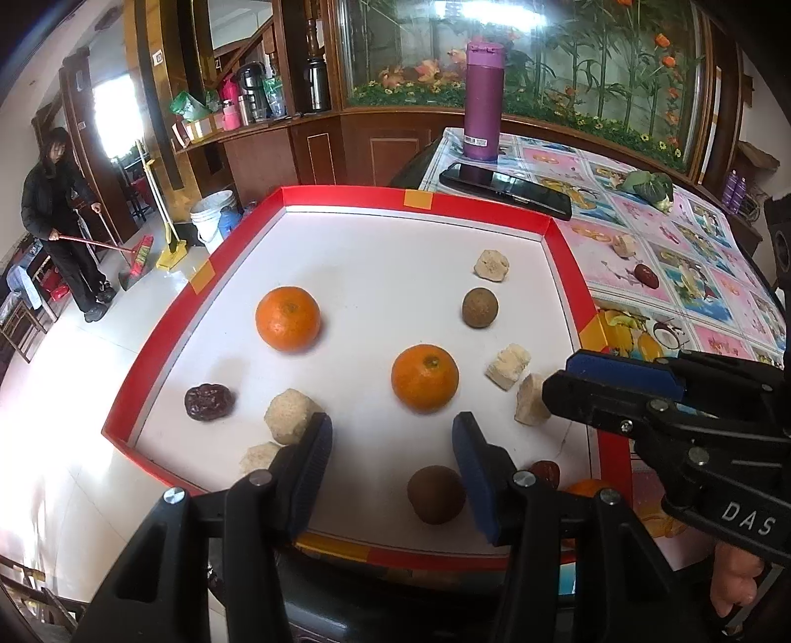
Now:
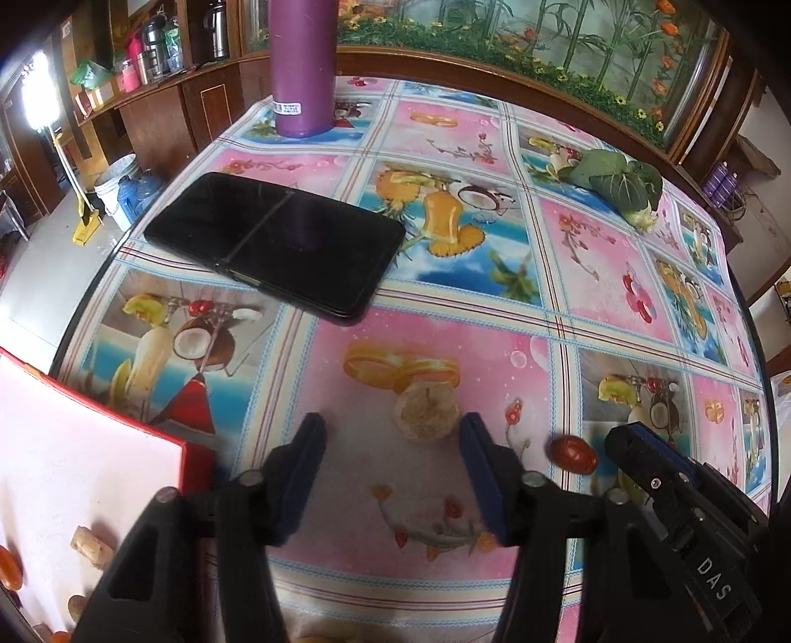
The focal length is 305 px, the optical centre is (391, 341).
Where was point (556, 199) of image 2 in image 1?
[619, 197]
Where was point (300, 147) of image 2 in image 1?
[490, 164]
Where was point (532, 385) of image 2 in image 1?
[635, 247]
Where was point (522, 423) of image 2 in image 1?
[637, 255]
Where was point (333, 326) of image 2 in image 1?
[561, 221]
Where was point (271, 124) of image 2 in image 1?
[458, 151]
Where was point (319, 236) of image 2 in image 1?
[540, 193]
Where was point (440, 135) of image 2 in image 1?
[553, 167]
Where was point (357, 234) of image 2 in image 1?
[553, 195]
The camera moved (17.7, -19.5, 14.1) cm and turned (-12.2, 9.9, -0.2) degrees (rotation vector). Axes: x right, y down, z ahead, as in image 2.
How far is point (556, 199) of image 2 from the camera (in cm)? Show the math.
In image 1: (619, 197)
Lens distortion: too large to triangulate
Estimated depth ≈ 23.1 cm
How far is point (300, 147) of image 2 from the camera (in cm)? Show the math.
In image 1: (490, 164)
Lens distortion: too large to triangulate
Estimated depth ≈ 22.8 cm
